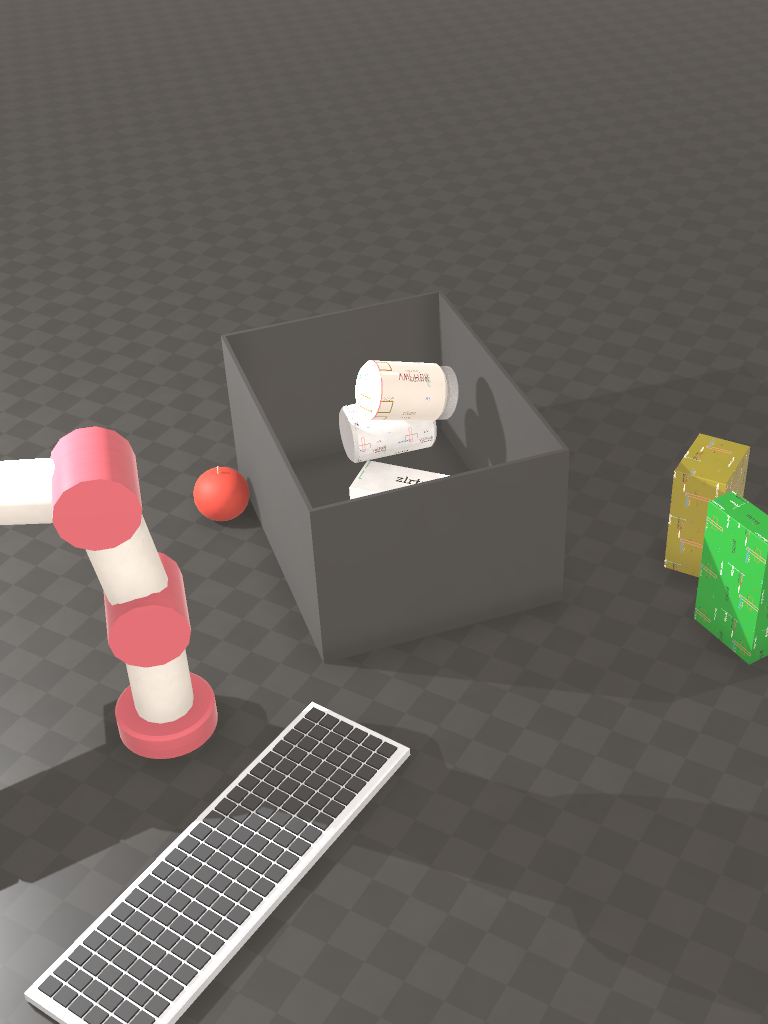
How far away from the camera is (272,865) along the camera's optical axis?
134.0 cm

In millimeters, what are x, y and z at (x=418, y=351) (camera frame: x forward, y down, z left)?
(1865, -217, -47)

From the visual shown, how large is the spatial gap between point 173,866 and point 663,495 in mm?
825

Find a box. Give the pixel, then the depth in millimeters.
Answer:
(693, 492), 1611 millimeters

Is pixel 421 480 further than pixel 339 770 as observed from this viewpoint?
Yes

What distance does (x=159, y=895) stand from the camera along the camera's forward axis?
131.7 cm

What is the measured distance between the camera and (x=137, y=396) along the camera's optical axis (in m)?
2.061

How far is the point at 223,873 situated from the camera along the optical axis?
1.338 metres

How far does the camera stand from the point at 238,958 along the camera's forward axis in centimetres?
127.8

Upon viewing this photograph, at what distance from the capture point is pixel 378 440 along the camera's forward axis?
1.732 metres

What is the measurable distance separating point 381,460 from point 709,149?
120.1 cm

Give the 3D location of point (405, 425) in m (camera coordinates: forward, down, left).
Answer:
(1.738, -0.109, -0.027)

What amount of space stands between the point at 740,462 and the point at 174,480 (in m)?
0.755

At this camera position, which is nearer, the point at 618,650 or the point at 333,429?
the point at 618,650

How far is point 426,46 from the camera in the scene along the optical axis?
10.590 feet

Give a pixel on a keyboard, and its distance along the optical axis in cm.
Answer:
(220, 876), 133.2 cm

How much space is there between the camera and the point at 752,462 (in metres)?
1.863

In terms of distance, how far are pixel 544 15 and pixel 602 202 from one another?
1.066 m

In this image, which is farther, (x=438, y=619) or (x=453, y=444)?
(x=453, y=444)
